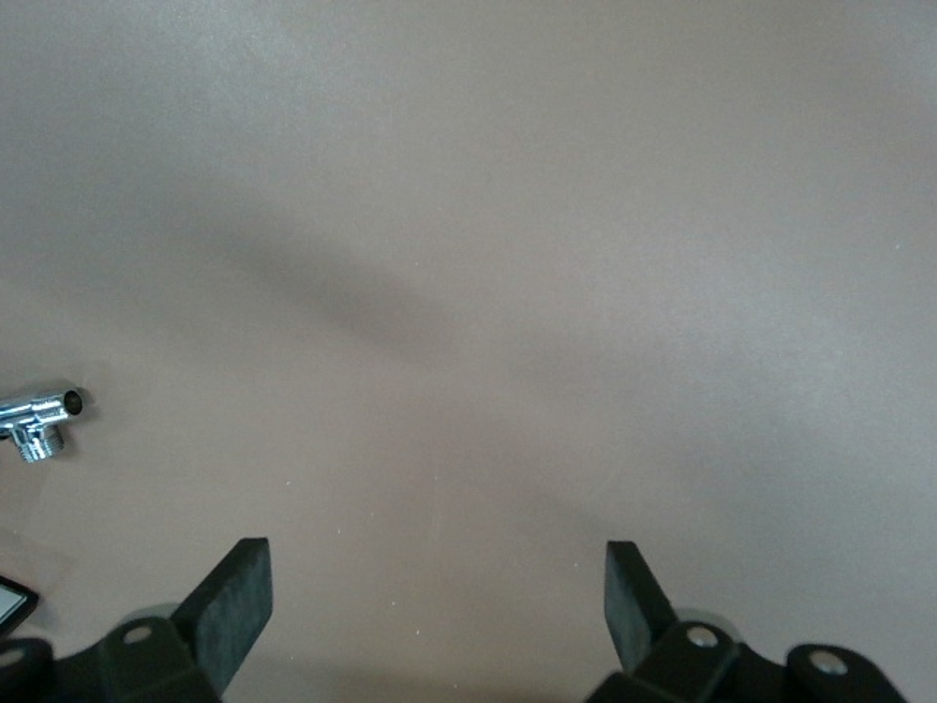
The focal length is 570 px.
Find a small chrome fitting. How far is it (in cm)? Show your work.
Position in the image: (40, 416)
Opposite edges: (38, 392), (46, 458)
Span in the image = √((46 - 38)² + (458 - 392)²) = 66 px
Actual span ≈ 3.8 cm
Distance from the camera = focal length × actual span / span in the image = 570 × 3.8 / 66 = 32.8 cm
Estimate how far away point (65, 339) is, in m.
0.32
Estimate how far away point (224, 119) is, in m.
0.29
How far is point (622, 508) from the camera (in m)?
0.34
